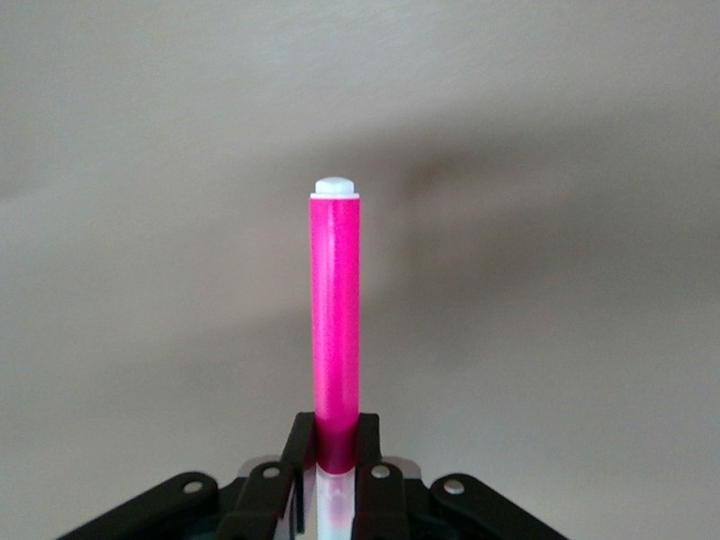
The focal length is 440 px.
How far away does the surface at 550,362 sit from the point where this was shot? approximately 252 mm
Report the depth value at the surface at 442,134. approximately 205 mm
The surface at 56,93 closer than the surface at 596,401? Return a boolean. true
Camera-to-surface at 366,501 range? approximately 102 mm
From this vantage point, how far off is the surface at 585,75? approximately 190 mm
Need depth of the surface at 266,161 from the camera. approximately 217 mm
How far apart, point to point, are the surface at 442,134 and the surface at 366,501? approximately 162 mm
